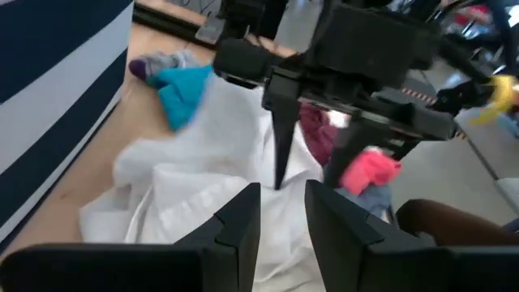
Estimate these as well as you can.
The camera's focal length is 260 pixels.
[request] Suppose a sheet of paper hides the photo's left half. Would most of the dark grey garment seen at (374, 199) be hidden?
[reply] No.
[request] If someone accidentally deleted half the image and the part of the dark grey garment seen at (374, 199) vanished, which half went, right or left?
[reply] Right.
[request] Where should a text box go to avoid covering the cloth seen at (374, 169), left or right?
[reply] Left.
